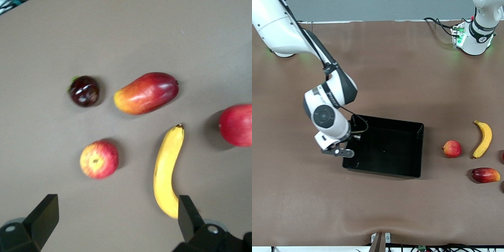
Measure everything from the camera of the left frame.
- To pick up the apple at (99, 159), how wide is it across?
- about 0.073 m
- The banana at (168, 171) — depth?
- about 0.389 m
